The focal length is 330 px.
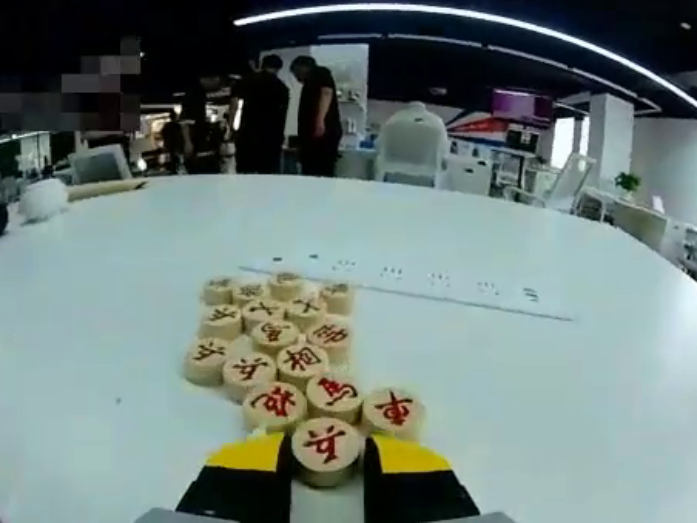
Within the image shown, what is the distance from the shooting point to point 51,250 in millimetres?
311

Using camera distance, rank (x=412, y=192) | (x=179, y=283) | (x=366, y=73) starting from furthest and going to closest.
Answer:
(x=366, y=73)
(x=412, y=192)
(x=179, y=283)

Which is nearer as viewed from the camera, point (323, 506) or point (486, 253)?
point (323, 506)

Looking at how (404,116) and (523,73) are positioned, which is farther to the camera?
(523,73)

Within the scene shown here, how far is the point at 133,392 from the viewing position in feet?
0.425

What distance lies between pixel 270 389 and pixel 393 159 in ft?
7.875

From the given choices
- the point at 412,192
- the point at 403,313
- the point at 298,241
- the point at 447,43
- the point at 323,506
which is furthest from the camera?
the point at 447,43

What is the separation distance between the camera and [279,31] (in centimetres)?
405.4

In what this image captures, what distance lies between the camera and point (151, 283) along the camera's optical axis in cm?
24.2

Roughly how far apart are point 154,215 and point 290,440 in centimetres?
48.2

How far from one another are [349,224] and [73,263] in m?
0.349

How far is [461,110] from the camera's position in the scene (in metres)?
4.791

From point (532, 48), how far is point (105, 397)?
568.3 cm

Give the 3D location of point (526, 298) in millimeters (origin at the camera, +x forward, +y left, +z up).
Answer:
(254, -155, -29)

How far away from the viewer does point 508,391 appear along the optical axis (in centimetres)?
15.0

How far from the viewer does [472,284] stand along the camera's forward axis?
0.893 ft

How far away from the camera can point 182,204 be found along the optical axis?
0.528 meters

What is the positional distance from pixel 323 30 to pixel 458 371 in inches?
210.24

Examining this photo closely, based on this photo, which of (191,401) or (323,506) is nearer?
(323,506)

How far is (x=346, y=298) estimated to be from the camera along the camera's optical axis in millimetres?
218

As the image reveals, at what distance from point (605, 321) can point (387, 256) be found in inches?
8.69

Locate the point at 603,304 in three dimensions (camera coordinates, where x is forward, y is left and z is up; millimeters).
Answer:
(249, -254, -36)

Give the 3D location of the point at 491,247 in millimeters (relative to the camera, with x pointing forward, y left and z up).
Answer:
(374, -174, 19)
